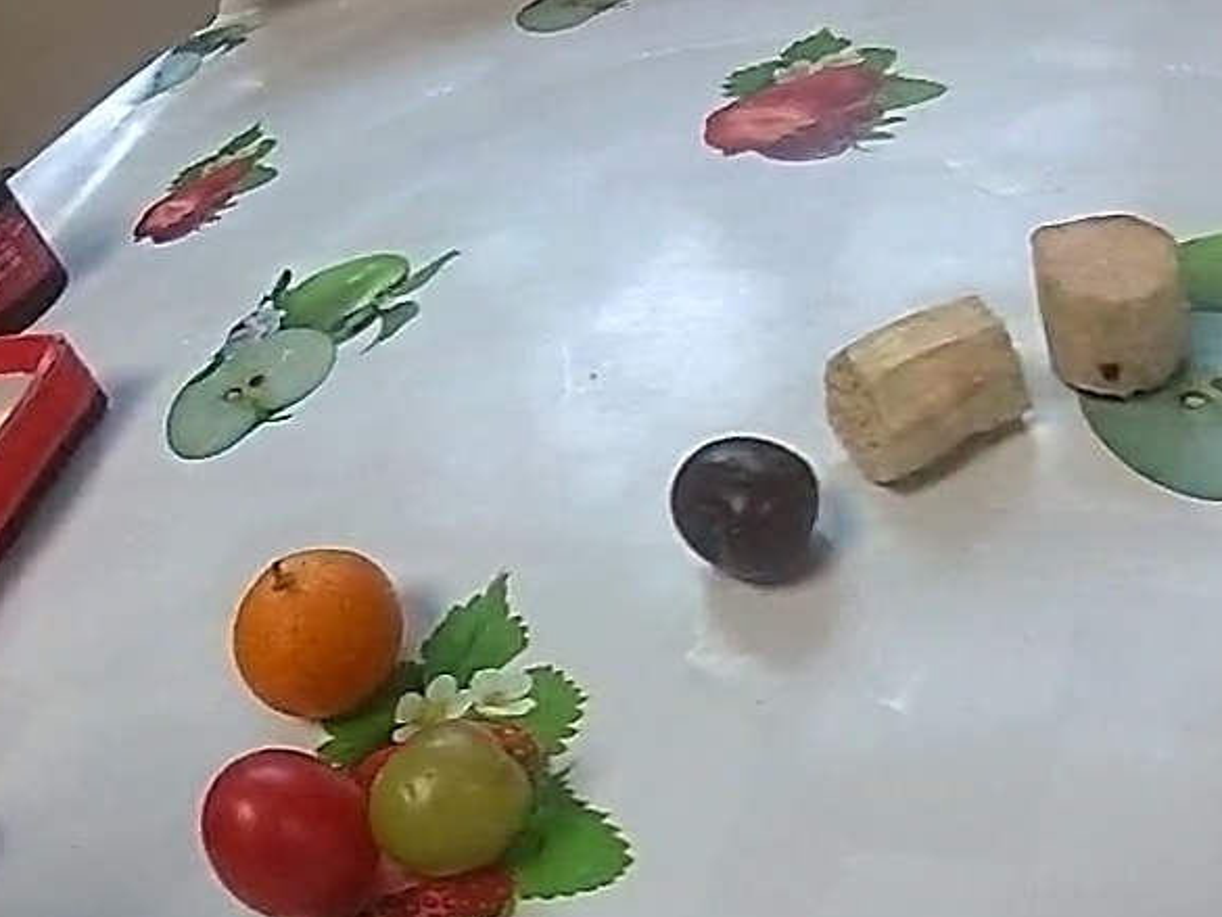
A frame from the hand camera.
In image terms, which way, right or left, should the gripper shift to go from the tomato at [289, 847] over to the wooden block at [928, 383]? right
If a push sent the tomato at [289, 847] sliding away from the wooden block at [928, 383], which direction would it head from the camera's viewpoint, left or right? left
